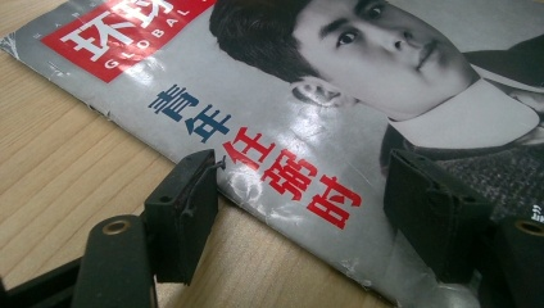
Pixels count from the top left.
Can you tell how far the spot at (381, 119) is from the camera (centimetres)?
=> 13.1
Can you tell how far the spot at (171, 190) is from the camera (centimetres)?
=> 7.0
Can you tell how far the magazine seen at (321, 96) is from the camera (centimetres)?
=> 13.6
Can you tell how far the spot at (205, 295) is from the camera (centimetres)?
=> 9.3
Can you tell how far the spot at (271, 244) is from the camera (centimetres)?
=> 10.3
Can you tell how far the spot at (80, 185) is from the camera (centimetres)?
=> 10.9
